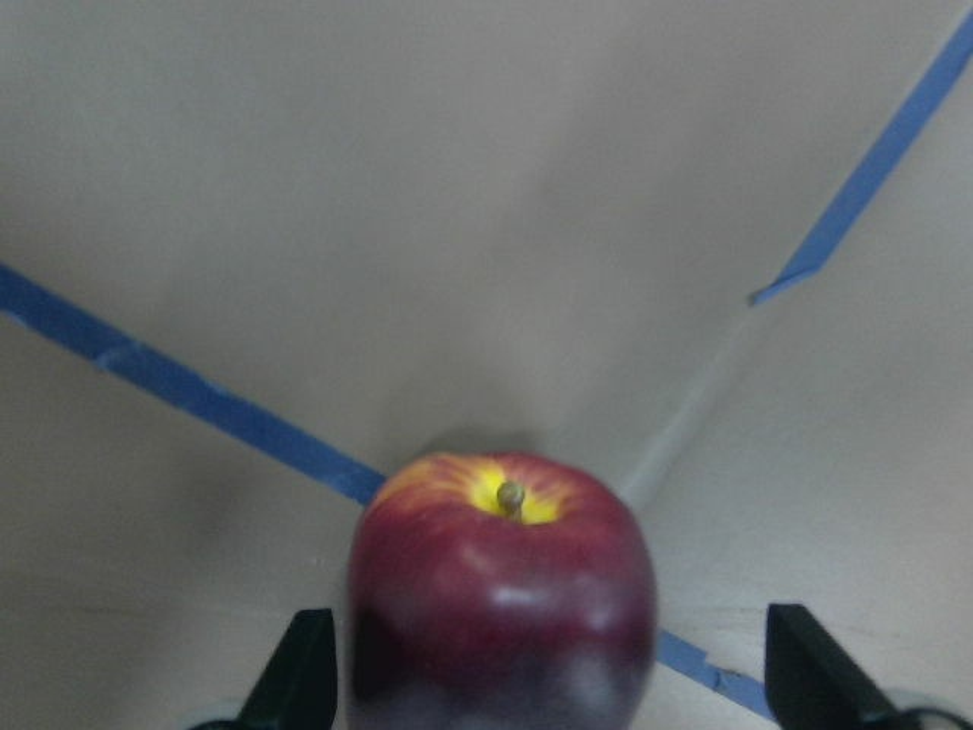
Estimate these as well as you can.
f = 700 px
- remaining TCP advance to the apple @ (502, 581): 1.1 cm
